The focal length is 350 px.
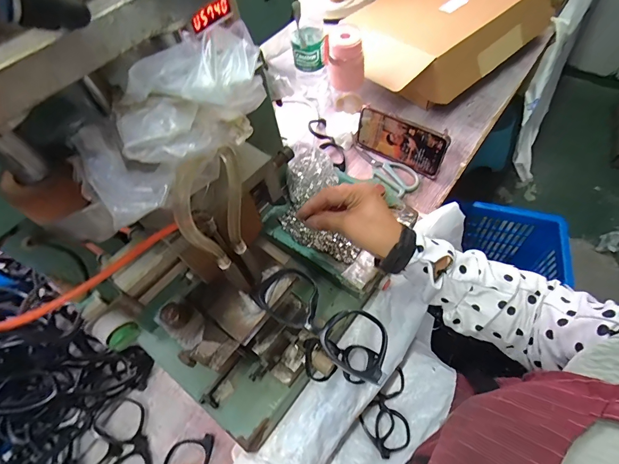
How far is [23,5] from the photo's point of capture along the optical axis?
0.105 metres

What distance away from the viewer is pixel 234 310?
1.062ft

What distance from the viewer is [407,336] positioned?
50.0 cm

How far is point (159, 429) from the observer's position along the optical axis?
1.471 feet

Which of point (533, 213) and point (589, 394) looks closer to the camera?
point (589, 394)

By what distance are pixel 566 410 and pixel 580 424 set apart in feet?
0.055

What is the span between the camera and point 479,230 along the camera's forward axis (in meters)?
1.056

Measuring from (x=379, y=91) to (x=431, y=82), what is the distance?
10.0 centimetres

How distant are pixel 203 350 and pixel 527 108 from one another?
900 mm

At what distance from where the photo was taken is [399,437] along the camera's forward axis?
48.4 cm

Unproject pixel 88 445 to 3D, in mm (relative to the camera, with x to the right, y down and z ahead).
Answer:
(-268, 262, 455)

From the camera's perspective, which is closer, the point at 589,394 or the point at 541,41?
the point at 589,394

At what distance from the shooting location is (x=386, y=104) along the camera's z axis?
700mm

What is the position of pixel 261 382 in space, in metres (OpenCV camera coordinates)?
(-0.055, 0.177, 0.419)

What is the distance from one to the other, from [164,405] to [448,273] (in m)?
0.388

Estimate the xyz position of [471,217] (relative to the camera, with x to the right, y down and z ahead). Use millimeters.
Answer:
(481, -43, 987)

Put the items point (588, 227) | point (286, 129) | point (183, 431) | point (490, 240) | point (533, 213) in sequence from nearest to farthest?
point (183, 431) < point (286, 129) < point (533, 213) < point (490, 240) < point (588, 227)

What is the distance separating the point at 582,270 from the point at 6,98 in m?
1.584

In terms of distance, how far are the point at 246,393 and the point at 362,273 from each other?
198mm

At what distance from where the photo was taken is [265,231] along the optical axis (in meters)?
0.502

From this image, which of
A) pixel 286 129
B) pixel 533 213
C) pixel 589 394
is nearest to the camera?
pixel 589 394

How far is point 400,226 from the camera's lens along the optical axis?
1.153 feet

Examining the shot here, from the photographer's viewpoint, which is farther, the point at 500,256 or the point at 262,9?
the point at 500,256
